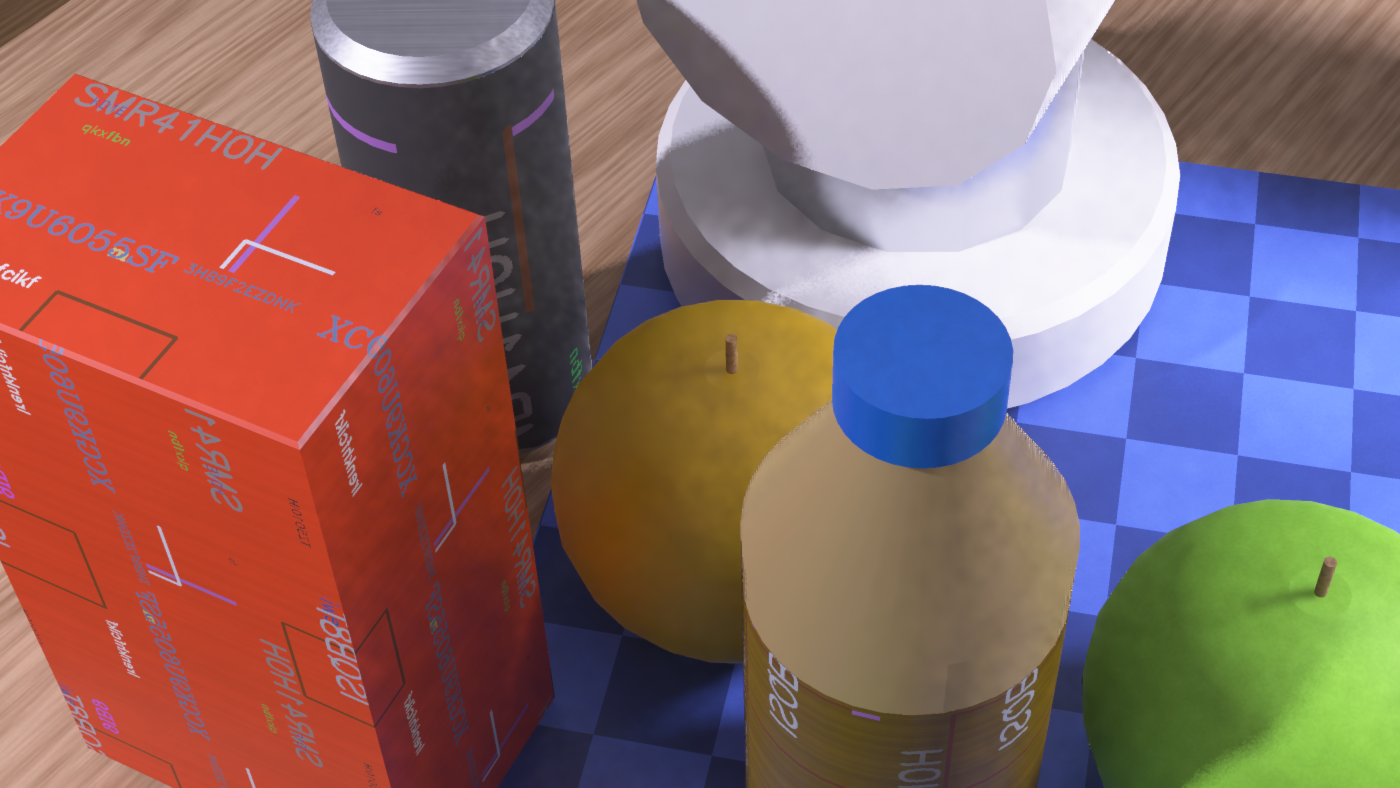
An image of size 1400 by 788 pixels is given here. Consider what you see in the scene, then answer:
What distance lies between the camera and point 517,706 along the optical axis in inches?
18.91

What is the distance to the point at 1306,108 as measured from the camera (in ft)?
2.058

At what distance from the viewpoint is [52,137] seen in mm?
397

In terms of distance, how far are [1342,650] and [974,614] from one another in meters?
0.088

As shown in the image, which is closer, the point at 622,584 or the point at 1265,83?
the point at 622,584

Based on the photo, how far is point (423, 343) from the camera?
0.376m

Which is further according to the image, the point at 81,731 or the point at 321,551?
the point at 81,731

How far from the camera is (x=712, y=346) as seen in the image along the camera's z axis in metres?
0.469

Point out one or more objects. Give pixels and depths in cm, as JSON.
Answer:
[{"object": "can", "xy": [477, 150], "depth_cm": 46.5}, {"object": "bottle", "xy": [906, 565], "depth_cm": 36.8}]

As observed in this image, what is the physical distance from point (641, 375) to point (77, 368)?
14.0 cm

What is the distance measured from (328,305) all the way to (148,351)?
0.102 feet

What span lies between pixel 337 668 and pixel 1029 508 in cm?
13.2

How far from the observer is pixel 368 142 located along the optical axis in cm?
46.7

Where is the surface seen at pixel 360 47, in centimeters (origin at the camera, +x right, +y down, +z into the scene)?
(-7.1, -7.3, 45.1)

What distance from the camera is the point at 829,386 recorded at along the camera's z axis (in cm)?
46.6

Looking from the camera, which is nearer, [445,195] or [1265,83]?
[445,195]

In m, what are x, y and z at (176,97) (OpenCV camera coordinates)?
(-0.158, -0.089, 0.644)

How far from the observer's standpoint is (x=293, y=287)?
37.0 cm
